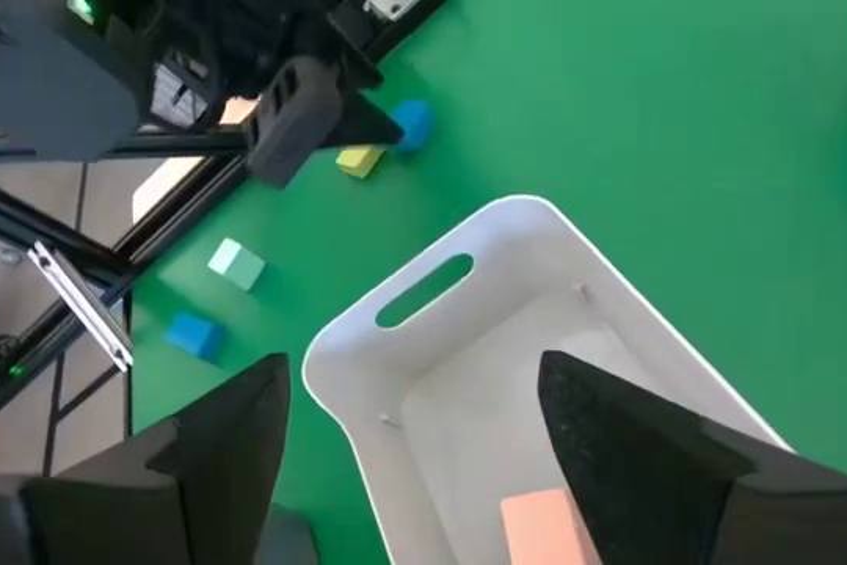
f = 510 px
**Operator check: the salmon block seen at (546, 526) left or right of TCP?**
right

**Would moving the gripper 93 millimeters in its pointing direction leave it still before the salmon block seen at (546, 526)? True or false?**
false

